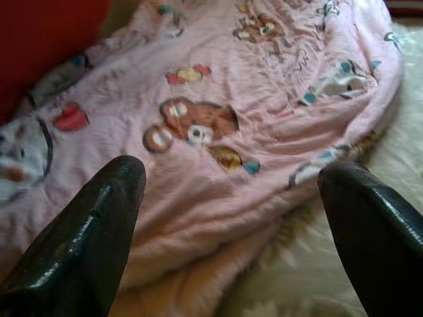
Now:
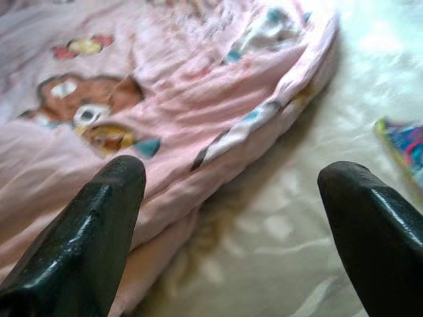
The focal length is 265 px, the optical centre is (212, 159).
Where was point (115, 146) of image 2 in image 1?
[227, 164]
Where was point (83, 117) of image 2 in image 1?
[193, 134]
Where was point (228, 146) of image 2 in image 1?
[312, 176]
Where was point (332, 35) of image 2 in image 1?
[396, 89]
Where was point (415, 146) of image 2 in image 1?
out of view
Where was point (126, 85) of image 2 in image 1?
[226, 113]
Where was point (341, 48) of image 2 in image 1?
[401, 96]
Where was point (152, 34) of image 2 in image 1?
[241, 68]
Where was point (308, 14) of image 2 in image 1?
[374, 64]
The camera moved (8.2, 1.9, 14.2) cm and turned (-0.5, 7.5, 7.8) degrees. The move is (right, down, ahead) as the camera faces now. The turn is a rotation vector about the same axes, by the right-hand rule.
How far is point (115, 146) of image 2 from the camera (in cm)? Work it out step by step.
In image 1: (227, 164)
Lens distortion: small
Without the rotation = (227, 164) rotated by (0.5, -7.5, -7.8) degrees = (193, 162)
Parallax in x = 193 - 115 = 78 px
Pixels from centre = 193 - 212 = -19 px
Depth = (focal length · move right - pixels from centre · move ahead) / parallax = (265 · 8.2 - (-19) · 14.2) / 78 = (2173 - (-269.8)) / 78 = 2442.8 / 78 = 31.3 cm
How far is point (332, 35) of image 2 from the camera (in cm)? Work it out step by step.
In image 1: (396, 89)
Lens distortion: small
Without the rotation = (396, 89) rotated by (0.5, -7.5, -7.8) degrees = (339, 71)
Parallax in y = 71 - 35 = 36 px
Pixels from centre = 71 - 159 = -88 px
Depth = (focal length · move down - pixels from centre · move ahead) / parallax = (265 · 1.9 - (-88) · 14.2) / 36 = (503.5 - (-1249.6)) / 36 = 1753.1 / 36 = 48.7 cm
